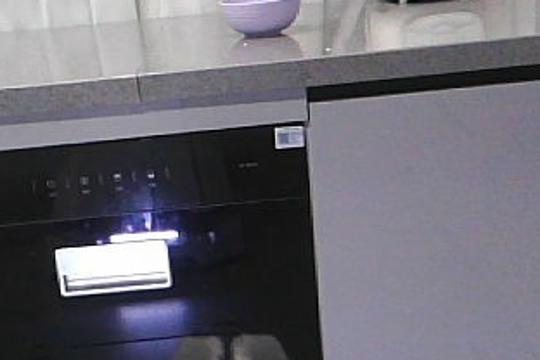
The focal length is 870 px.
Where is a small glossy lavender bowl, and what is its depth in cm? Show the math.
Location: (260, 12)
Endpoints: (224, 14), (298, 14)
Size in pixels = 298 - 224 = 74 px
Physical size ≈ 11.7 cm
Distance from the camera = focal length × physical size / size in pixels = 870 × 11.7 / 74 = 137.6 cm
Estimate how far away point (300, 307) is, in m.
1.299
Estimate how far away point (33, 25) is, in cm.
181.1
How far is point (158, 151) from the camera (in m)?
1.219
